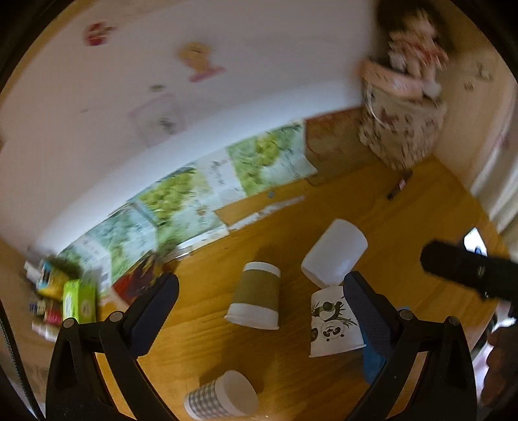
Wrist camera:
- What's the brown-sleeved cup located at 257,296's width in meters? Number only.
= 0.057
